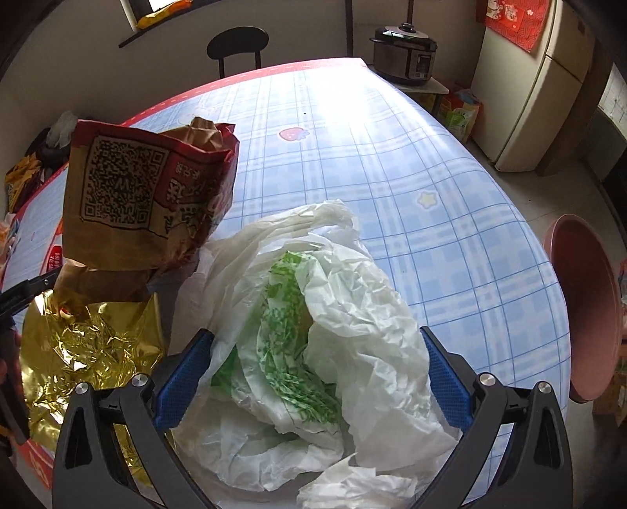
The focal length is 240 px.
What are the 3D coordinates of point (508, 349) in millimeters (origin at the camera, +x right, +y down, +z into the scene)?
(118, 53, 102)

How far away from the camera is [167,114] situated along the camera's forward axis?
29.1 cm

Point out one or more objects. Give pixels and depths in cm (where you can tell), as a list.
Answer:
- pink stool (584,297)
- table (392,165): 18.6 cm
- rice cooker (404,50)
- black chair (238,43)
- fridge (536,86)
- brown paper bag (145,195): 8.0 cm

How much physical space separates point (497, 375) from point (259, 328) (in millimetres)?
139

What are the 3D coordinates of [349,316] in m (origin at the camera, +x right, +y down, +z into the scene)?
(0.013, 0.020, 0.082)

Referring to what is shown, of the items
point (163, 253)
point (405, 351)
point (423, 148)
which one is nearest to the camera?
point (405, 351)

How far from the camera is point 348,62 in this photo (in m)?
0.299

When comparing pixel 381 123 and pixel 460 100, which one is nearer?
pixel 381 123

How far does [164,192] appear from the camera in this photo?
82 mm

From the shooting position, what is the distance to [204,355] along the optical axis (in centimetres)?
9.4

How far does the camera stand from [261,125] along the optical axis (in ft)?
0.767

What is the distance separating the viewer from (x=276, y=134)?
0.223 m

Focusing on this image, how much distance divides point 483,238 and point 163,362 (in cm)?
19.1

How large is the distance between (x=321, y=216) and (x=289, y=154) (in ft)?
0.382

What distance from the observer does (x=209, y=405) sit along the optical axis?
96 millimetres

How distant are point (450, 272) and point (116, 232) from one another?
18.7cm

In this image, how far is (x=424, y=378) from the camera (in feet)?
0.242
